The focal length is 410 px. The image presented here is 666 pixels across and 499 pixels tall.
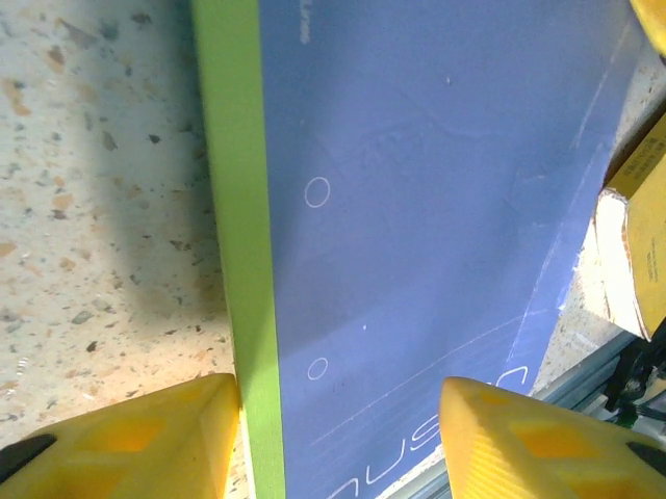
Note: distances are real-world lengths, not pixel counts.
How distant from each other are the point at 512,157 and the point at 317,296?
75mm

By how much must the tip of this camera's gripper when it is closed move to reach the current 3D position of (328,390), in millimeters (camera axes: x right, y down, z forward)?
(-3, 6, 23)

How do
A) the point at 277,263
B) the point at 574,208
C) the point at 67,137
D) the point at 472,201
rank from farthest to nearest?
the point at 574,208 > the point at 472,201 > the point at 277,263 > the point at 67,137

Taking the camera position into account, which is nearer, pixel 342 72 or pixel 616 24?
pixel 342 72

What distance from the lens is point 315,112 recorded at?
80mm

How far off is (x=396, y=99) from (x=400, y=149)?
0.012 metres

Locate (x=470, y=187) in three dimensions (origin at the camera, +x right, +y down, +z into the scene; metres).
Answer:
(0.040, -0.018, 0.118)

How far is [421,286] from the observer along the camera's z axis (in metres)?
0.123

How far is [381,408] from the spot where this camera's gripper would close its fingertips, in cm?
4.8

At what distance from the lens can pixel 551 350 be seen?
0.222 meters

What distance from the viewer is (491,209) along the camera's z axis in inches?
5.05

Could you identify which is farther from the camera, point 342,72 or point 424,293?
point 424,293

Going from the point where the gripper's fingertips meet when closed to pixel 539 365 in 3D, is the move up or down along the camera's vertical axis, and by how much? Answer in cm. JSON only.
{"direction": "down", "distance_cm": 2.5}

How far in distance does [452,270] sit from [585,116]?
0.074m

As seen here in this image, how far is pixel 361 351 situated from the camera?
0.117 meters

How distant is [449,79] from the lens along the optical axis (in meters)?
0.097

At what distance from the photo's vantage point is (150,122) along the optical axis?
0.223 feet

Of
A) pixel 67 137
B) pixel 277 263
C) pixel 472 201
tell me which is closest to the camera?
pixel 67 137

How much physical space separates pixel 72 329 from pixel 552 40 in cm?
13.8

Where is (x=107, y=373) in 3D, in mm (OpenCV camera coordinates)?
(-46, 26, 82)

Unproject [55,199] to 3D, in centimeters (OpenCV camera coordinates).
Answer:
(-4.5, -0.8, 6.5)

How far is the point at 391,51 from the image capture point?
0.277 ft

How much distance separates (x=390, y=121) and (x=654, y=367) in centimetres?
40.5

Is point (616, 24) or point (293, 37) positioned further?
point (616, 24)

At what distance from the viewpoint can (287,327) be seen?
0.097 m

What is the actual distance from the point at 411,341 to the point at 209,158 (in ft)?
0.290

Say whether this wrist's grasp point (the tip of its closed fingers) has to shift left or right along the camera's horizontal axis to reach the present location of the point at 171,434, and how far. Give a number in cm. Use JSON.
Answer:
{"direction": "left", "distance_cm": 2.8}
